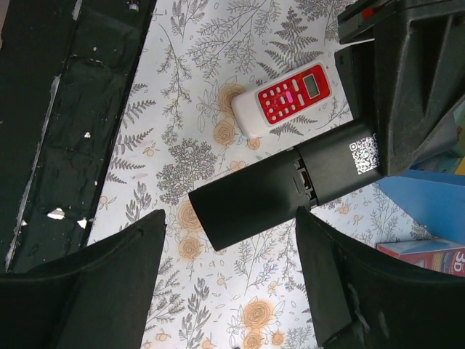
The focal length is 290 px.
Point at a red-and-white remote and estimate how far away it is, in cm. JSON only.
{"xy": [262, 108], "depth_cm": 33.8}
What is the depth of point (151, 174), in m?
0.327
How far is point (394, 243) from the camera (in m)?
0.441
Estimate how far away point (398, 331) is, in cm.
6.0
